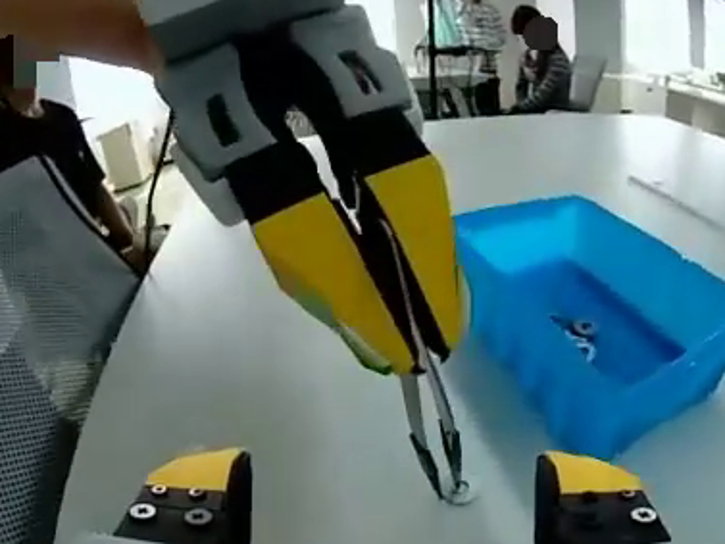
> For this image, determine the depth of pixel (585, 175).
17.9 in
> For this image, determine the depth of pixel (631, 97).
100.8 in
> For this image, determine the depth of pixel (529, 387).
6.9 in
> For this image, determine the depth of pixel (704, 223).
12.5 in
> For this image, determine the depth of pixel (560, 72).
69.3 in
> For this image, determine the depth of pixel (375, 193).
4.0 in
